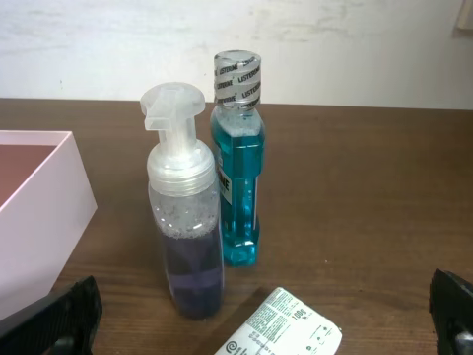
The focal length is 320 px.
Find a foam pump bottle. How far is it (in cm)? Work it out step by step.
Position in the image: (181, 172)
Edges: (151, 205), (219, 196)
Span in the image = √((219 − 151)² + (205 − 196)²) = 69 px
Real span ≈ 4.1 cm
Depth = focal length × real span ÷ span in the image = 320 × 4.1 ÷ 69 = 19.0 cm
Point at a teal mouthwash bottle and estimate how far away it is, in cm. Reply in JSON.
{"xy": [236, 119], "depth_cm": 21.5}
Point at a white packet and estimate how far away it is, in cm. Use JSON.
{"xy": [285, 329], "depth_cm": 20.7}
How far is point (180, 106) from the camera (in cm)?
16.8
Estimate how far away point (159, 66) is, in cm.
56.5
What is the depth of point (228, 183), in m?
0.236
